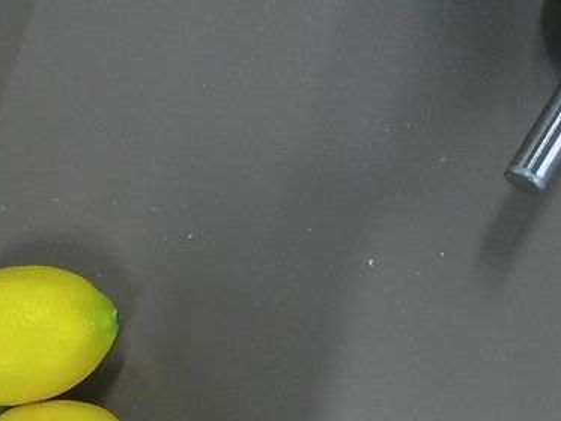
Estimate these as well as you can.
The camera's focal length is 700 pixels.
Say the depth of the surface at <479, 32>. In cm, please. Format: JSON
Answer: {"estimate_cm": 36.8}
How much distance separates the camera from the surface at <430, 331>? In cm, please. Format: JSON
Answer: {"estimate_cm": 35.5}
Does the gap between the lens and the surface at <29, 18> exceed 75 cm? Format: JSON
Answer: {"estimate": false}
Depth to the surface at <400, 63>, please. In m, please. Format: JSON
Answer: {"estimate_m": 0.372}
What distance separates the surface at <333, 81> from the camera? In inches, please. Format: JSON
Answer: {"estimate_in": 14.8}
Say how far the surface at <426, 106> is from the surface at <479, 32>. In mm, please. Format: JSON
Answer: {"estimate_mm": 48}
